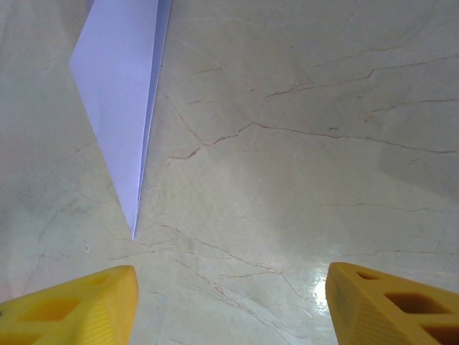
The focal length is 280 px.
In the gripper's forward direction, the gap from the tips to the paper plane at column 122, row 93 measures 141 mm.
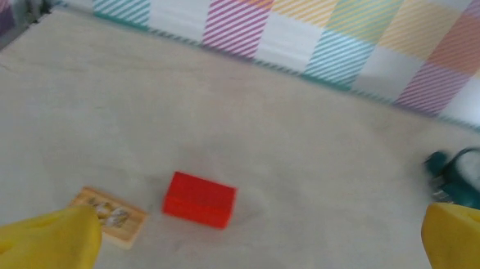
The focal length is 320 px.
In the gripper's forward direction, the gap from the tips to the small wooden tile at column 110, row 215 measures 130 mm.
